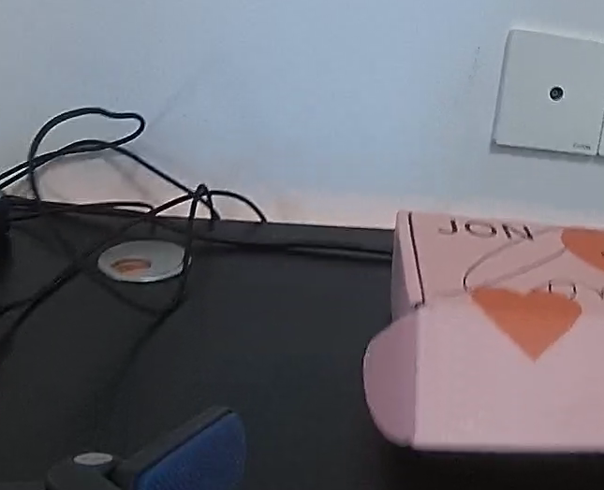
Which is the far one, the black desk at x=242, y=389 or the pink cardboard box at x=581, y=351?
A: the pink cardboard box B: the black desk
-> B
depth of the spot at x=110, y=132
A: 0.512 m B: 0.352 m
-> A
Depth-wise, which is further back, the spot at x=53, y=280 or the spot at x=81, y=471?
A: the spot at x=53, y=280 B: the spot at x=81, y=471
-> A
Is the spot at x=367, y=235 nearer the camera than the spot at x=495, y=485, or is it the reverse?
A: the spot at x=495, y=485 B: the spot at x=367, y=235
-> A
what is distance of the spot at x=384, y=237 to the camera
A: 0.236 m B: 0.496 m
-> B
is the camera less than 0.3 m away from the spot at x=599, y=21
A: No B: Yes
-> A
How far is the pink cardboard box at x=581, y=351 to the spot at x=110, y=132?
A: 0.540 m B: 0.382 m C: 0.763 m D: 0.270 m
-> B
